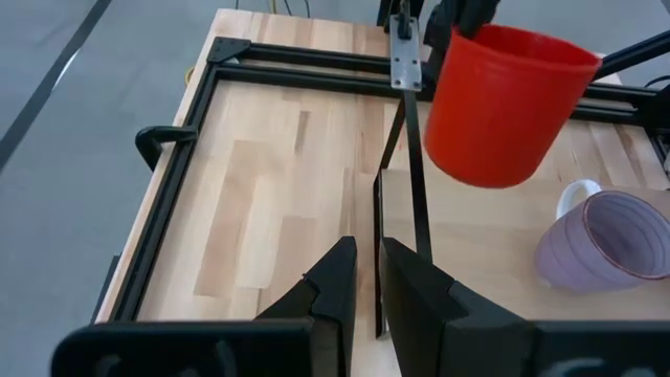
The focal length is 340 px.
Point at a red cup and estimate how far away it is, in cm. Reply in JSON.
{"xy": [517, 73], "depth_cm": 18.0}
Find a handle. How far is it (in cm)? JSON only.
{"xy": [587, 184], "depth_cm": 36.9}
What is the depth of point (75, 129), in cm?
152.8
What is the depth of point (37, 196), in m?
1.35
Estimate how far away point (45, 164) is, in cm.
142.6
